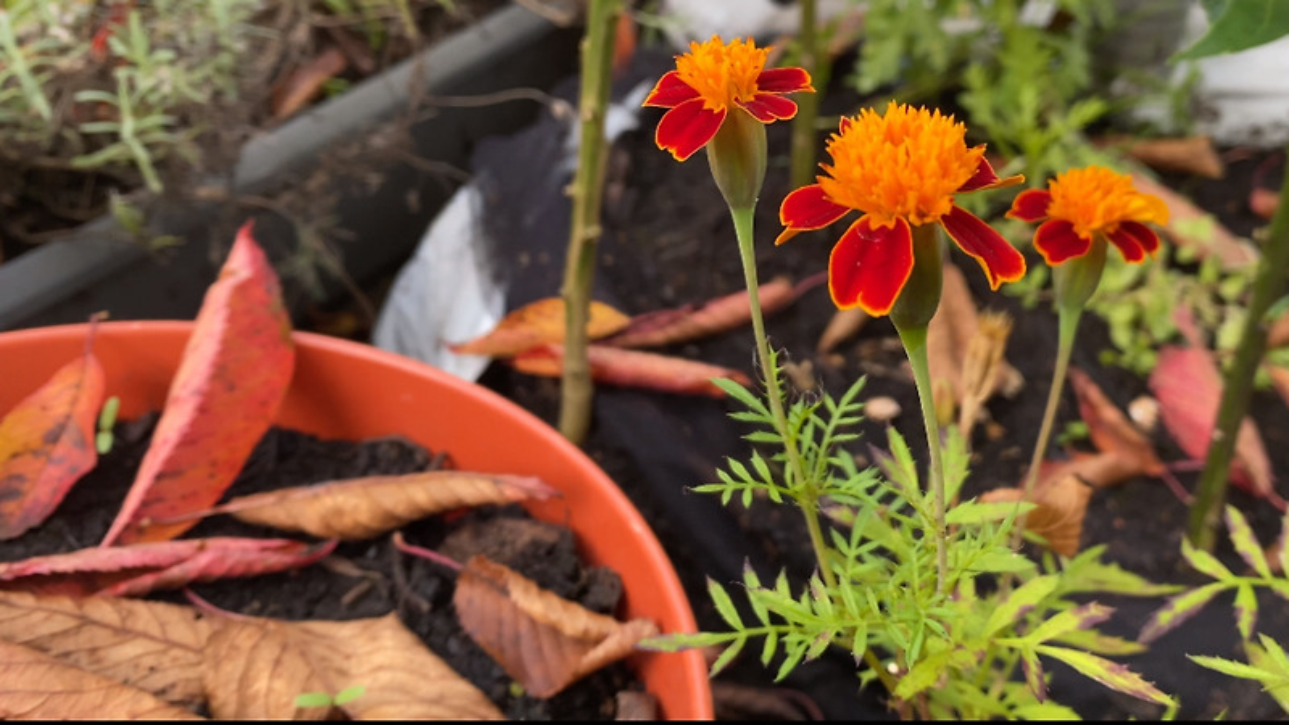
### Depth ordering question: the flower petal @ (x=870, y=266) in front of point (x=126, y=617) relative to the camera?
yep

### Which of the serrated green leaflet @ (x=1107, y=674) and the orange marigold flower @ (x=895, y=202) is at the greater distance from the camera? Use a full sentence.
Measured from the camera, the farther of the serrated green leaflet @ (x=1107, y=674) and the orange marigold flower @ (x=895, y=202) is the serrated green leaflet.

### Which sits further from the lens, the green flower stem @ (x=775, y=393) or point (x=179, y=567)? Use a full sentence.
Given point (x=179, y=567) and the green flower stem @ (x=775, y=393), the farther one from the lens is point (x=179, y=567).

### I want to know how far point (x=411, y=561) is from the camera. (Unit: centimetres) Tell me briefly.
In camera coordinates, point (x=411, y=561) has a depth of 33.9 cm.

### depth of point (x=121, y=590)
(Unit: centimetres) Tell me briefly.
The camera is separated from point (x=121, y=590) by 30.9 cm.

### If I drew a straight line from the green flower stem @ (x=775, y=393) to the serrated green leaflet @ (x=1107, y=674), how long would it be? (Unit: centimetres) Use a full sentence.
The segment joining the green flower stem @ (x=775, y=393) and the serrated green leaflet @ (x=1107, y=674) has a length of 7.4 cm.

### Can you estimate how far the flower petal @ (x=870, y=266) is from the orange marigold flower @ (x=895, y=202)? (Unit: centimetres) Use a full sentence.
The 3D distance between the orange marigold flower @ (x=895, y=202) and the flower petal @ (x=870, y=266) comes to 1.0 cm.

